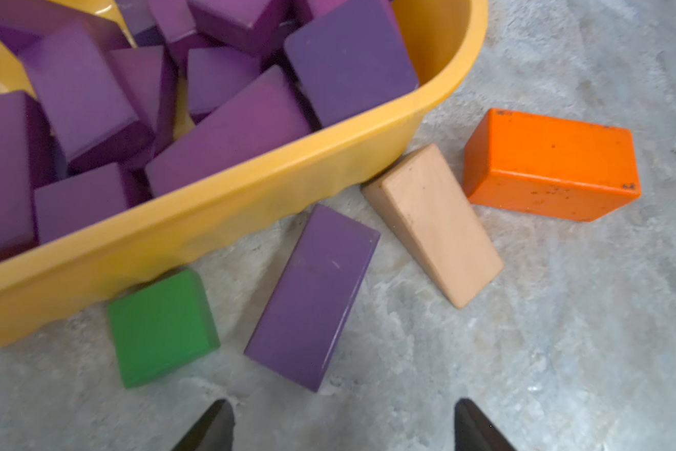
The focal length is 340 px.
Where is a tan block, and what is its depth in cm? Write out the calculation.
Position in the image: (436, 223)
Opposite edges: (395, 163), (485, 285)
Size in pixels = sqrt((485 - 395)**2 + (285 - 163)**2) = 152 px
Actual size ~ 6.1 cm
Distance = focal length * actual size / size in pixels = 340 * 6.1 / 152 = 13.6 cm
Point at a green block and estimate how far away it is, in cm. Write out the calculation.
Position in the image: (161, 328)
Opposite edges: (141, 287), (179, 367)
Size in pixels = sqrt((179 - 141)**2 + (367 - 287)**2) = 89 px
Actual size ~ 3.0 cm
Distance = focal length * actual size / size in pixels = 340 * 3.0 / 89 = 11.5 cm
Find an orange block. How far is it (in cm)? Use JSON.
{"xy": [553, 164], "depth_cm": 13.3}
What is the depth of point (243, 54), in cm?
14.0
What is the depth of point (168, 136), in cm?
15.3
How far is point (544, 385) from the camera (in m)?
0.14
